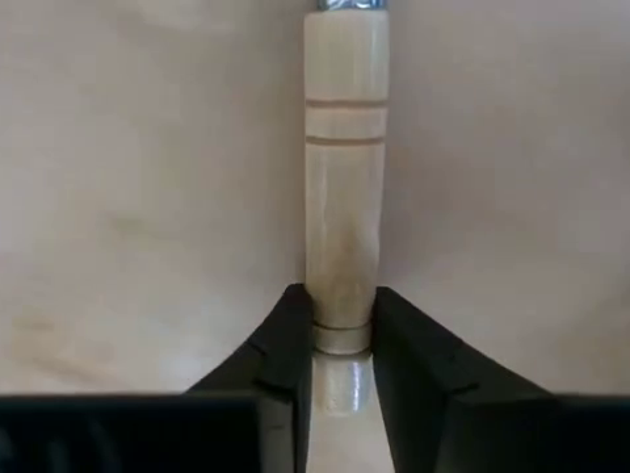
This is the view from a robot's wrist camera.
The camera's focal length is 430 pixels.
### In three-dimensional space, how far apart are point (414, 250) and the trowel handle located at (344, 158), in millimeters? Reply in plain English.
Roughly 34 mm in a straight line.

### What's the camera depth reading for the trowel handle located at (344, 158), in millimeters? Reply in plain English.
The depth is 86 mm.

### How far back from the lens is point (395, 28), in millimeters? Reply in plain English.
87 mm from the camera.

